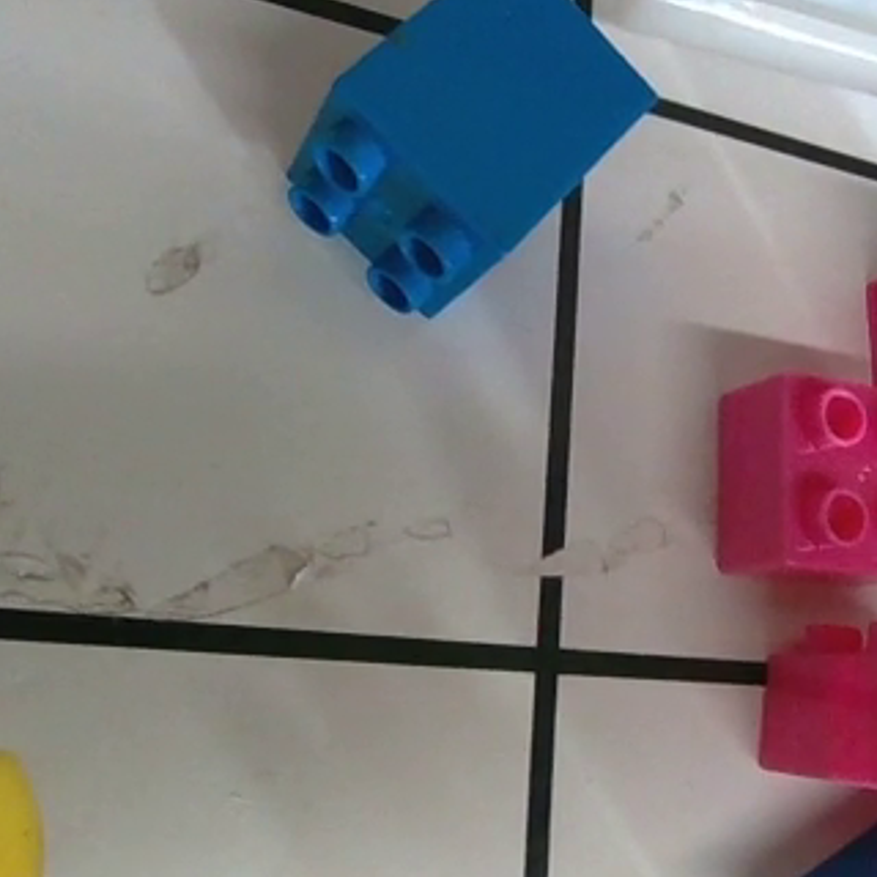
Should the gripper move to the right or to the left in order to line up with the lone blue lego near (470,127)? Left
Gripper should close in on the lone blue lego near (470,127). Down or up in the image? Up
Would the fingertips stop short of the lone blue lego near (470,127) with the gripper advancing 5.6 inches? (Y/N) N
